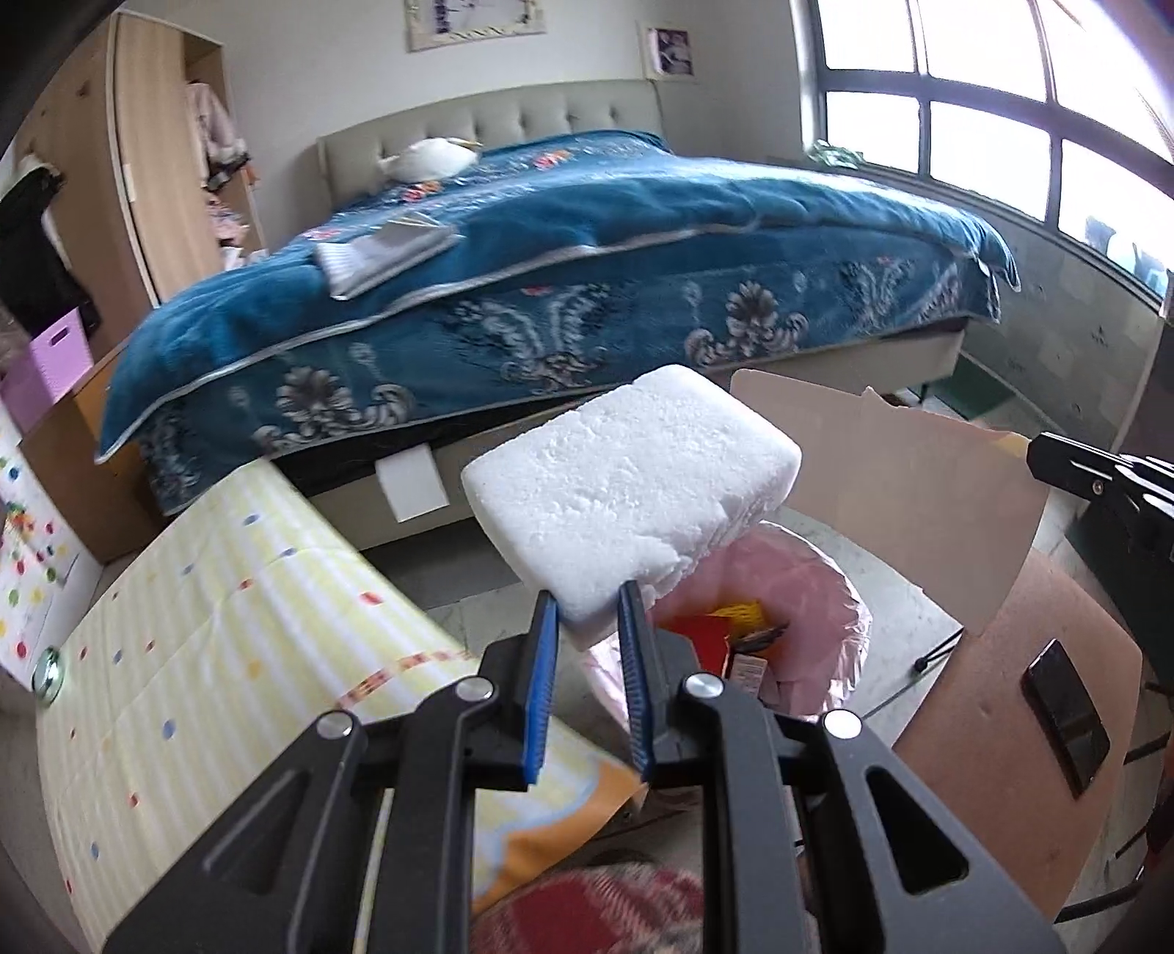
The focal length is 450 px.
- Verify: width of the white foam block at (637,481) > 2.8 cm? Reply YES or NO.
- YES
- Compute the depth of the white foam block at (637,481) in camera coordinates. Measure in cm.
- Around 12.3 cm.
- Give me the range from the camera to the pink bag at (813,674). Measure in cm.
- About 39.1 cm.
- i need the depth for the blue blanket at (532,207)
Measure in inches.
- Somewhere near 17.3 in.
